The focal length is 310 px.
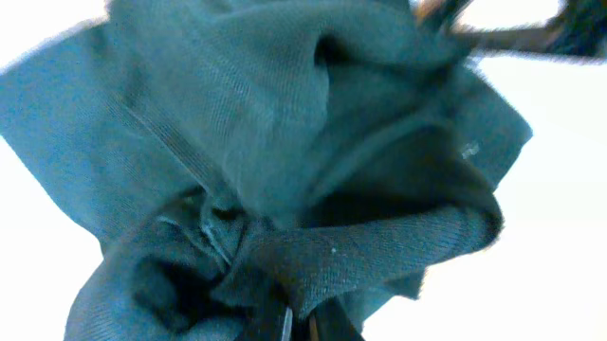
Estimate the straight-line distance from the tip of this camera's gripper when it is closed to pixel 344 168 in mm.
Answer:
65

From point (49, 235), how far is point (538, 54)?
0.748ft

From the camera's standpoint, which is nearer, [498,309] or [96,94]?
[96,94]

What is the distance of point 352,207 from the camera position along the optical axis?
0.143m

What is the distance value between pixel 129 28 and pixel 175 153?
5.9 centimetres

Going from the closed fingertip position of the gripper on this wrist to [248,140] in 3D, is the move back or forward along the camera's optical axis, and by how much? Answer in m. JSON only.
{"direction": "forward", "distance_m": 0.034}

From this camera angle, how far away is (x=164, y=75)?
133 mm

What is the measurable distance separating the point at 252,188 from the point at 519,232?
192mm

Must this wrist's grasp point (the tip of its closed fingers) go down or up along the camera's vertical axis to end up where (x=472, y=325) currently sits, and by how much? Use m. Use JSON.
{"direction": "down", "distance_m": 0.075}

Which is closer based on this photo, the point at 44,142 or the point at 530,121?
the point at 44,142

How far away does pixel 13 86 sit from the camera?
12.9cm

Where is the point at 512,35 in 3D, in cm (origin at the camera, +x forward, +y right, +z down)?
(13.0, 8.9, -5.8)

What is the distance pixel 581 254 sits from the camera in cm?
23.0

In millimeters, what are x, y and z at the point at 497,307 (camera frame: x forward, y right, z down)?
(217, 137, 97)

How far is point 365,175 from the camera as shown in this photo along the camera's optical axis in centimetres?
14.7

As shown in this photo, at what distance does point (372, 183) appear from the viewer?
146 millimetres

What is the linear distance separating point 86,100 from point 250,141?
2.95 inches

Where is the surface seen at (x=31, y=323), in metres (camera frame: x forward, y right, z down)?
(0.146, -0.130, 0.073)

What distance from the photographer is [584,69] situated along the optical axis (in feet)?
0.671

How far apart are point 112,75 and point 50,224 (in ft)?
0.248

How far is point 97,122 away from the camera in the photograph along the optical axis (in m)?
0.134

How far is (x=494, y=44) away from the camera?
13.6 centimetres

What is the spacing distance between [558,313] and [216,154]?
0.278 metres

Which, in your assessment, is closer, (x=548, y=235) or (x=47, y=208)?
(x=47, y=208)

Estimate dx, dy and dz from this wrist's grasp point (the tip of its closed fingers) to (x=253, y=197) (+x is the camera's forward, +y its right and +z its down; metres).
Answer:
(0.037, -0.021, -0.022)
